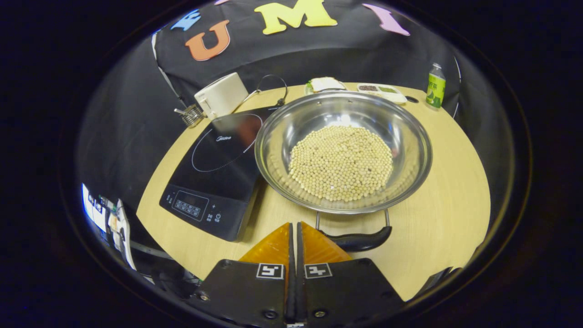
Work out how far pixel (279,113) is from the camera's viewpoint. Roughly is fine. Pixel (279,113) sits 284mm from the camera.
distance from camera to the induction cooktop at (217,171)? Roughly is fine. The distance between the lens and the induction cooktop at (217,171) is 252mm.
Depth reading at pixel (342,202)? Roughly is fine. Pixel (342,202) lies at roughly 195mm from the camera.
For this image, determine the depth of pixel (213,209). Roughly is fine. Along the camera's viewing axis, pixel (213,209) is 200mm out.
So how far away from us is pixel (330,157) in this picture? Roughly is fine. Seen from the camera, pixel (330,157) lies at a depth of 249mm.
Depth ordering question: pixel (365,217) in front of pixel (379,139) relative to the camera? yes
